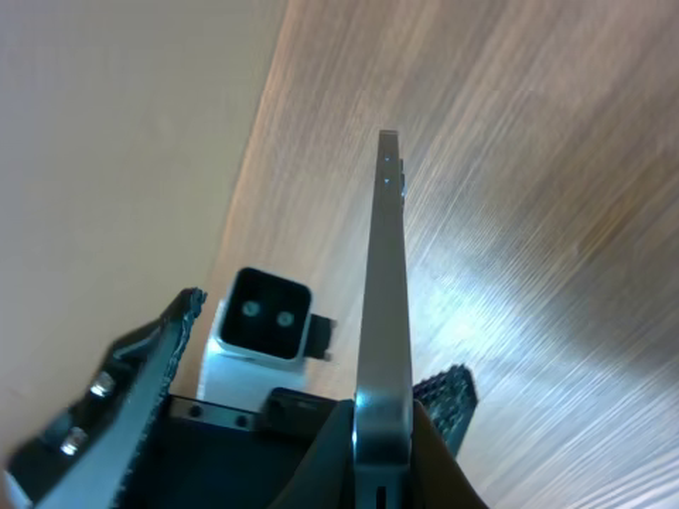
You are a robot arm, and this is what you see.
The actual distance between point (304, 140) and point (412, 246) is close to 18 centimeters.
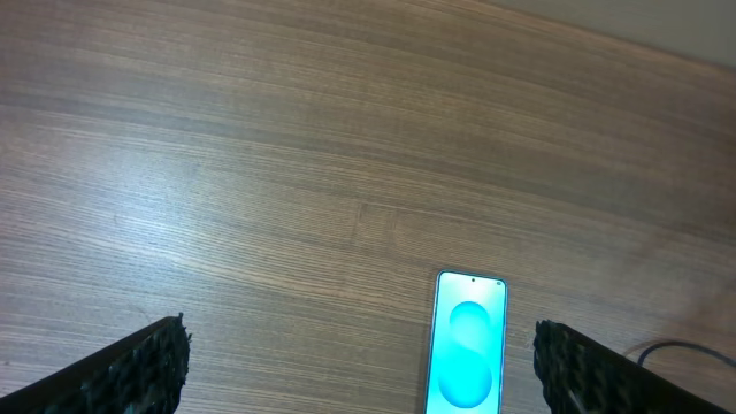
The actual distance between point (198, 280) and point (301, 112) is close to 20 centimeters.
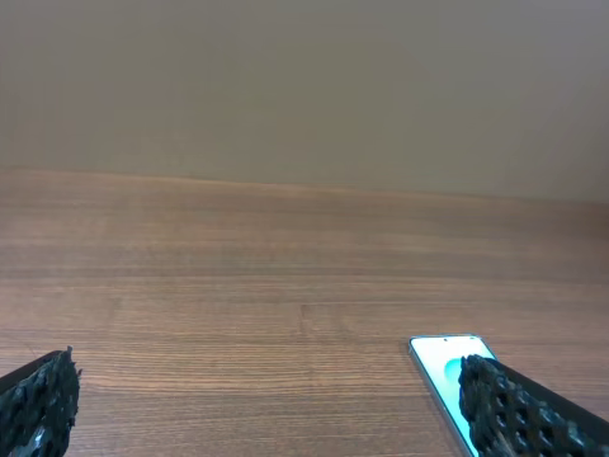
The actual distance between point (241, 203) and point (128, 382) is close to 31 centimeters.
